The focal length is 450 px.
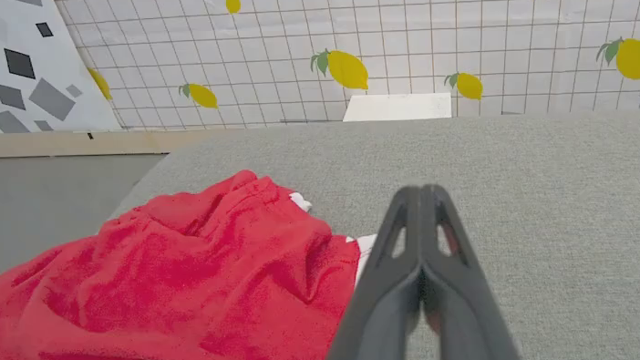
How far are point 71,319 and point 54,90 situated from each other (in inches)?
41.58

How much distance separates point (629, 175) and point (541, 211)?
88 mm

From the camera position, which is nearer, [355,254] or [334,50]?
[355,254]

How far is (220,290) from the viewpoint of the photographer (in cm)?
28.0

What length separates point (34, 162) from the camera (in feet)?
4.383

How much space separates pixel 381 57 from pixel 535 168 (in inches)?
24.74

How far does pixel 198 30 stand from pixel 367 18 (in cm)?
35.8

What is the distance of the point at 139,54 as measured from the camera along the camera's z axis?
1047 millimetres

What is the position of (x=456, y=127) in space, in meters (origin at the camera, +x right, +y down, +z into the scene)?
(0.135, -0.053, 0.431)

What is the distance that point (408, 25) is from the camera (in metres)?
0.868

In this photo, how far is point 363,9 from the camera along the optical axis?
2.856ft

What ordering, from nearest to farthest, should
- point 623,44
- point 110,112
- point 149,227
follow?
point 149,227
point 623,44
point 110,112

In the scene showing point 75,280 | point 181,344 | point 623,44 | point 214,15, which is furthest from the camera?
point 214,15

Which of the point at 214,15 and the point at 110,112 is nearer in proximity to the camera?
the point at 214,15

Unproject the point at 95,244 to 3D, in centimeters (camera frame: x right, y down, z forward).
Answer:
(-14.4, 4.2, 31.9)

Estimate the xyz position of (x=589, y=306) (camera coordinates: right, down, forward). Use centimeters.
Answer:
(15.5, 7.4, 23.8)

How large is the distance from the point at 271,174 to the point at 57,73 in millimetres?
918

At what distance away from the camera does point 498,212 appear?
0.314 metres

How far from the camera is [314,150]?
0.447 m

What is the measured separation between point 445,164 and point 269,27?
2.209ft

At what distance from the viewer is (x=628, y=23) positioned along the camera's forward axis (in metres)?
0.758

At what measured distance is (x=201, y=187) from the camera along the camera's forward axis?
0.439 metres

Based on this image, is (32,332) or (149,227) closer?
(32,332)
